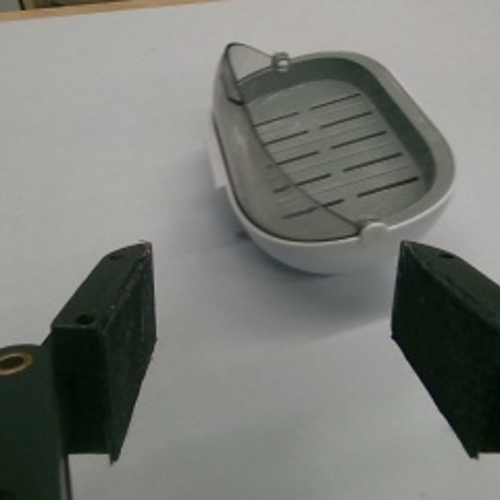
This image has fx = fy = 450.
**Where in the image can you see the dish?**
(332, 165)

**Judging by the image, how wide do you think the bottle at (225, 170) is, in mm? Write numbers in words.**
Not in view

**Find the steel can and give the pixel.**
Steel can not visible

